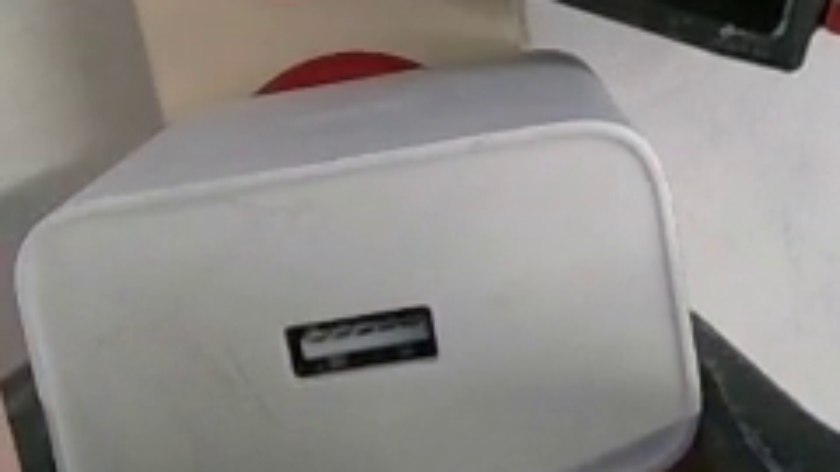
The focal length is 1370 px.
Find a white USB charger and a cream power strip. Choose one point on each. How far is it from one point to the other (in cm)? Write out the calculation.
White USB charger: at (358, 305), depth ≈ 10.9 cm
Cream power strip: at (257, 1), depth ≈ 16.2 cm
Offset across the image ≈ 3.3 cm
Depth offset = 16.2 - 10.9 = 5.3 cm
Distance = √(offset across the image² + depth offset²) = √(3.3² + 5.3²) = 6.2 cm
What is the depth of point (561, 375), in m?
0.110
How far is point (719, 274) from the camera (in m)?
0.262
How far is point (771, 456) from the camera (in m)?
0.101
